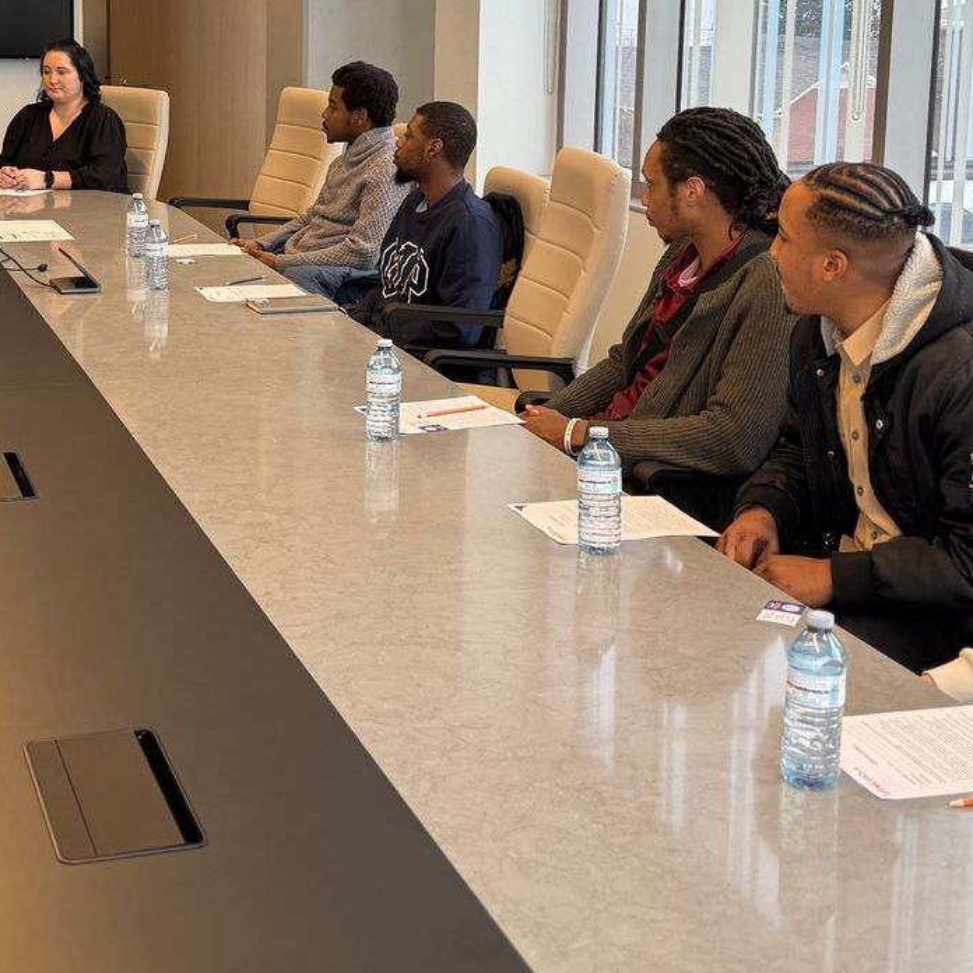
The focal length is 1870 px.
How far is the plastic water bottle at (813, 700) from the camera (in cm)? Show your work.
Edges: (820, 610), (807, 790)
True span ≈ 17.1 cm
Apparent span = √((820 - 807)² + (790 - 610)²) = 180 px
Distance = focal length × true span / apparent span = 1870 × 17.1 / 180 = 177.7 cm
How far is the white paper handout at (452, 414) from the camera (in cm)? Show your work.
Edges: (400, 428), (518, 418)
True span ≈ 20.3 cm
Apparent span = √((518 - 400)² + (428 - 418)²) = 118 px
Distance = focal length × true span / apparent span = 1870 × 20.3 / 118 = 321.7 cm
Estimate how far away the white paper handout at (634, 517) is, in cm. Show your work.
Edges: (511, 507), (716, 532)
True span ≈ 28.6 cm
Apparent span = √((716 - 511)² + (532 - 507)²) = 207 px
Distance = focal length × true span / apparent span = 1870 × 28.6 / 207 = 258.4 cm
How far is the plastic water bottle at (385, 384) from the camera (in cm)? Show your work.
Edges: (383, 338), (381, 441)
True span ≈ 16.7 cm
Apparent span = √((383 - 381)² + (441 - 338)²) = 103 px
Distance = focal length × true span / apparent span = 1870 × 16.7 / 103 = 303.2 cm
